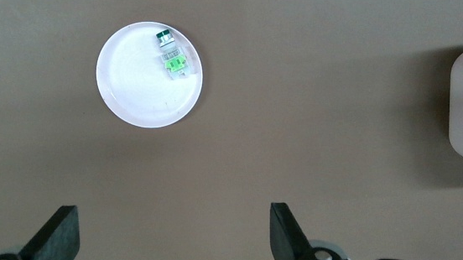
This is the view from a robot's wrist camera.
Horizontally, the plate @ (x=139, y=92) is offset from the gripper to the left.
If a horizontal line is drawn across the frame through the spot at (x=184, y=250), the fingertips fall above it.
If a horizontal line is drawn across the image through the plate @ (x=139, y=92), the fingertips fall below it.
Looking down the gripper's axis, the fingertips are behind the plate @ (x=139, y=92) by 421 mm.
